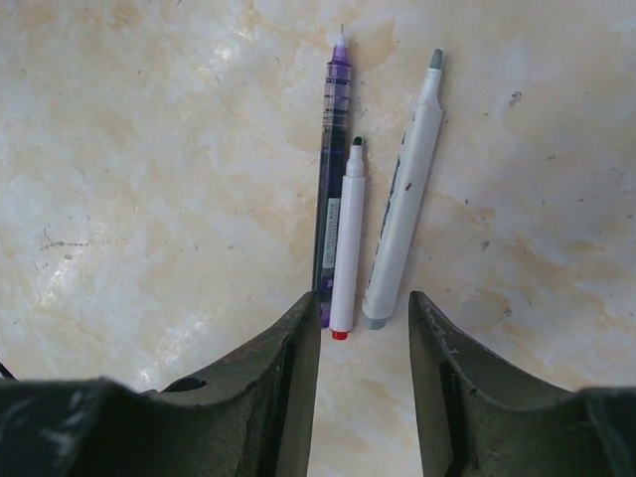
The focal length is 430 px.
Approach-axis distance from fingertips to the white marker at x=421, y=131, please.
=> 0.051 m
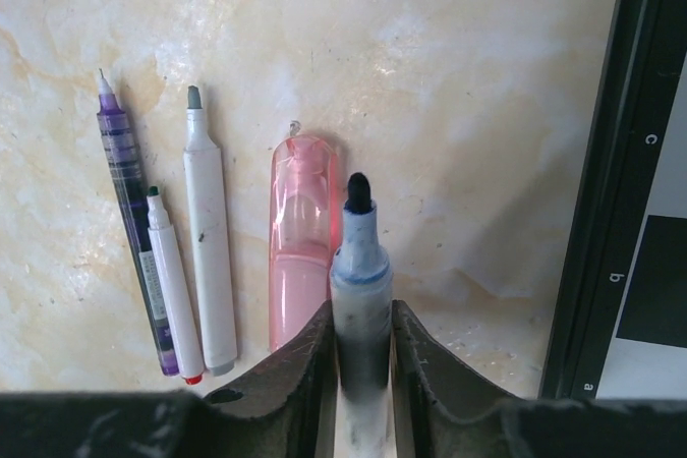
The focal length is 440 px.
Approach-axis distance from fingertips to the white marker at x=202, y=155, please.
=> 0.037 m
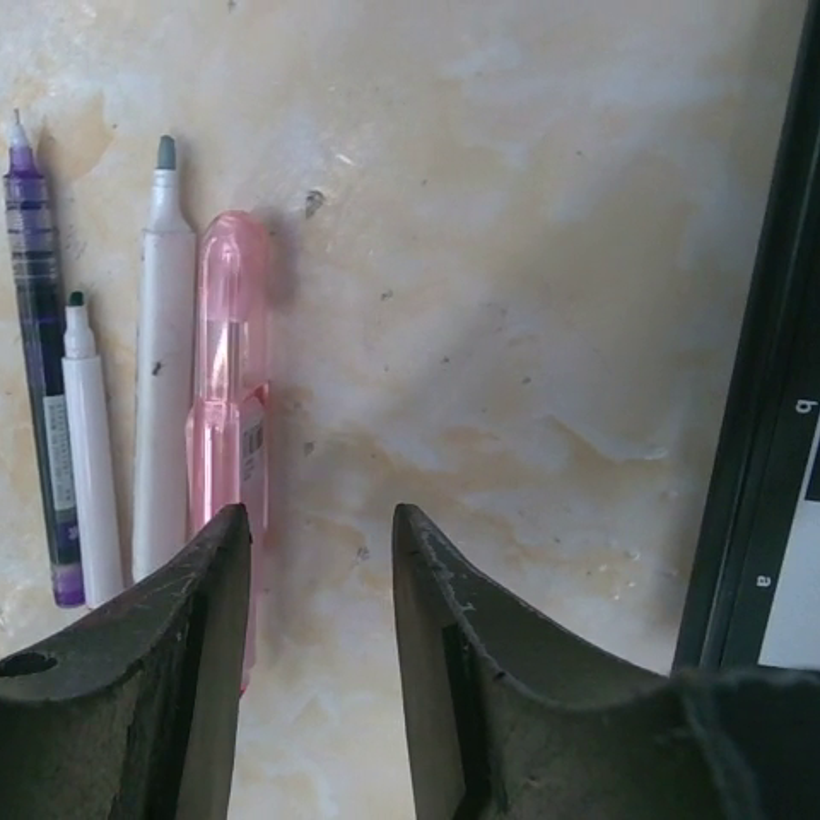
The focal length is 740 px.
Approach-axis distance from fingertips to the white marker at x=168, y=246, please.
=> 0.053 m
